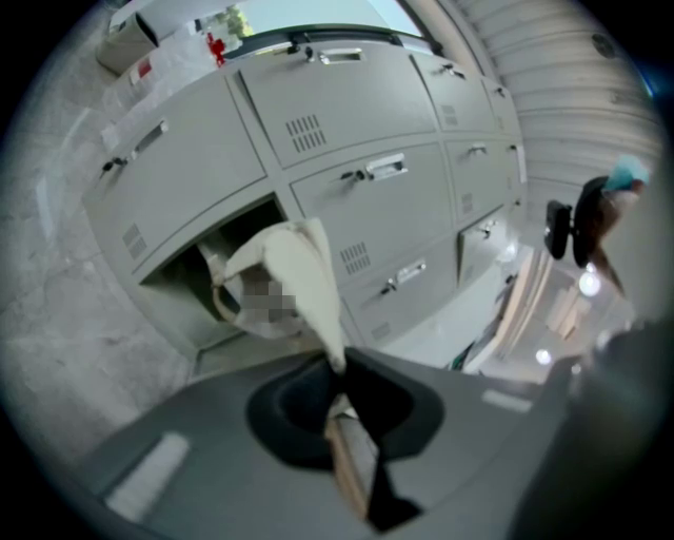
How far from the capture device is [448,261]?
48.0cm

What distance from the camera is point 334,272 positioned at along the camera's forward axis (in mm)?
365

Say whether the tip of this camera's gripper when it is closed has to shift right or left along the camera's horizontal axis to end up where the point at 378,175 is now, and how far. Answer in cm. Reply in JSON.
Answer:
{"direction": "right", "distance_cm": 8.0}

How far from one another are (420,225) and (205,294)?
2.366ft

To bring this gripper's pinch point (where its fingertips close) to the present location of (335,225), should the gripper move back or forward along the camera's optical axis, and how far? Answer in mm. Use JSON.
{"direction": "forward", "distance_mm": 216}

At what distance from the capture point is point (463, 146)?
1.116 ft

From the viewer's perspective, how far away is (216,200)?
0.779 feet

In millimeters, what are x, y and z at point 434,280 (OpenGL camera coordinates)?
(325, -34, -490)

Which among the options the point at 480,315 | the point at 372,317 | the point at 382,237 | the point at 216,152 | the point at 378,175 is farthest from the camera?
the point at 480,315

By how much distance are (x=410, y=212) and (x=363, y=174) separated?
165 millimetres

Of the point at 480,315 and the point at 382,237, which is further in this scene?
the point at 480,315

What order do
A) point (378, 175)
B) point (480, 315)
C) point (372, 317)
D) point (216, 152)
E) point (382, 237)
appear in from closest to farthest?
point (216, 152) < point (378, 175) < point (382, 237) < point (372, 317) < point (480, 315)

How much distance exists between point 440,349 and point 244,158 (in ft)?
3.119

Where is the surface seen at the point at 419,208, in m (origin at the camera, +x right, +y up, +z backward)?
(0.212, 0.160, -0.372)

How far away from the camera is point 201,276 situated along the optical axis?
18.44 inches

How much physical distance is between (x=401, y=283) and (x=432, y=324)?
26.3 cm

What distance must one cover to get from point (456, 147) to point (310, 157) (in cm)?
43.9

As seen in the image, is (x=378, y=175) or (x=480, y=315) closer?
(x=378, y=175)

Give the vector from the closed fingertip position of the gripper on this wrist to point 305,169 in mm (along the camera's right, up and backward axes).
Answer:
(-69, 244, -158)

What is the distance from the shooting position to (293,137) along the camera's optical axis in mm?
237

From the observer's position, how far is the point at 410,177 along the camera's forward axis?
334mm

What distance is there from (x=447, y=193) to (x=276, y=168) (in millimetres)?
449

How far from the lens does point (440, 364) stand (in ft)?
2.320

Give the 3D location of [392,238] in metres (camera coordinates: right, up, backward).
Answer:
(0.135, 0.077, -0.380)

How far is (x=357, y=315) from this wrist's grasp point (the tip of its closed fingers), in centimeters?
33.9

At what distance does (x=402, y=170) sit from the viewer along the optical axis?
0.322 metres

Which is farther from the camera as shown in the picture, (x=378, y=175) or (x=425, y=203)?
(x=425, y=203)
